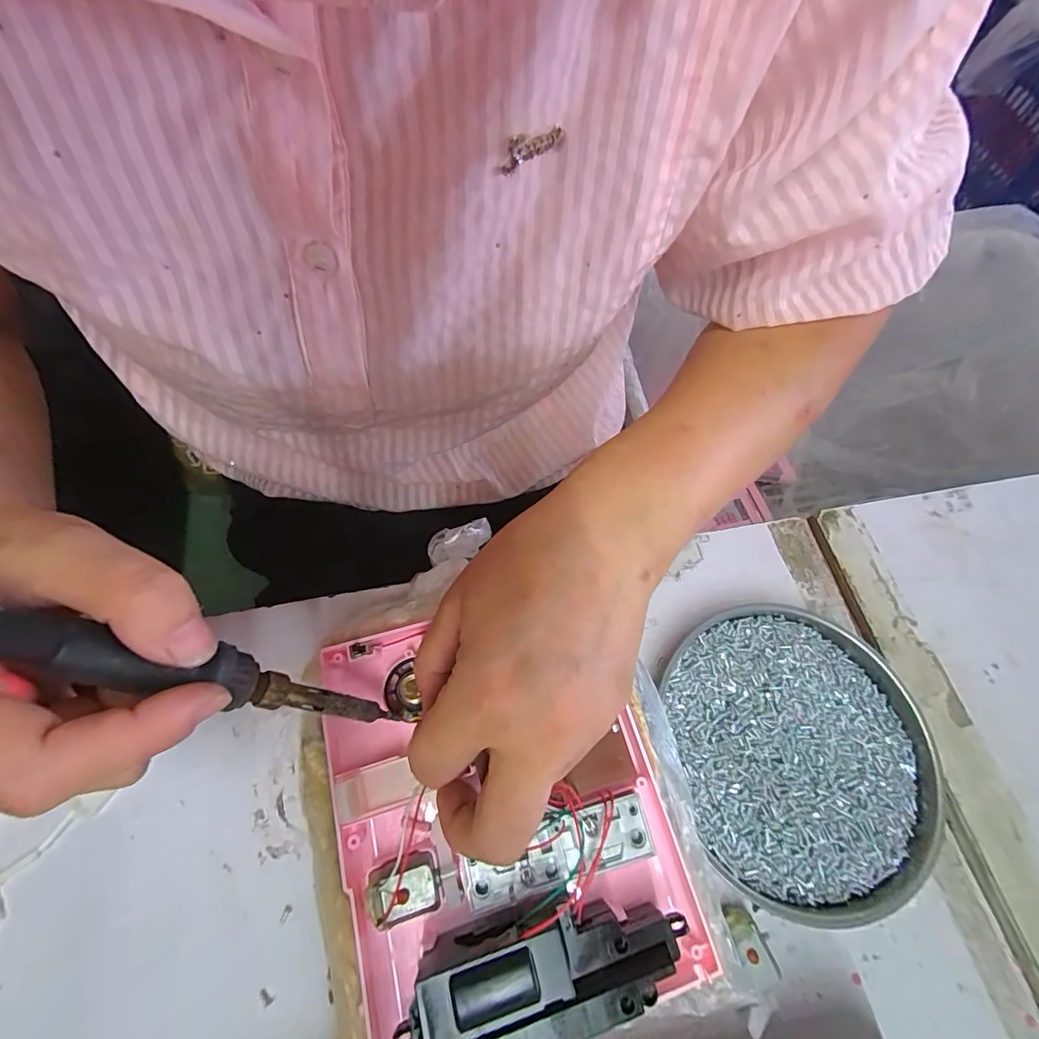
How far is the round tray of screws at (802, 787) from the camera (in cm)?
24.1
